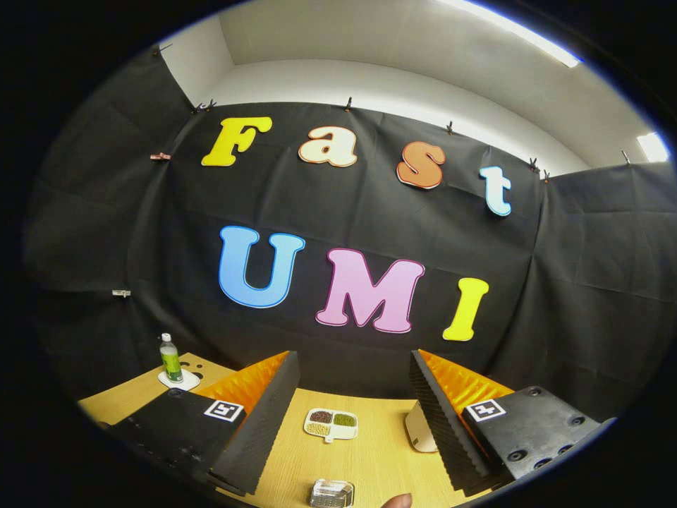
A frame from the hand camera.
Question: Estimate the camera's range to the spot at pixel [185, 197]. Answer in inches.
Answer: Close to 32 inches.

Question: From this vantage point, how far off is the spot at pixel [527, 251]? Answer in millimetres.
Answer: Close to 755 millimetres.

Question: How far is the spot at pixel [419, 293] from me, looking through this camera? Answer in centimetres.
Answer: Roughly 76 centimetres from the viewpoint.

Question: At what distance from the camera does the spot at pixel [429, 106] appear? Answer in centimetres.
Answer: 86 centimetres from the camera.

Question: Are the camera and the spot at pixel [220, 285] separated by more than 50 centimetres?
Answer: Yes.

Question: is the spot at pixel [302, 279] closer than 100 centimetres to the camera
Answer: Yes.

